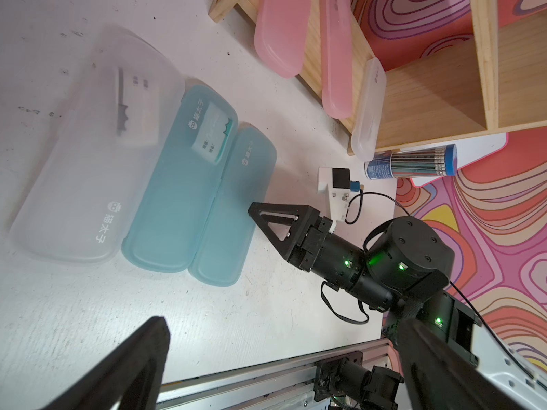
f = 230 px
For the hand to aim right at the pink case seen at 281,26, up or down according to its camera?
up
How far is the pink case seen at 281,26 in front of your fingers, counting only the gripper's forward direction in centimeters? No need to be exact.
30 cm
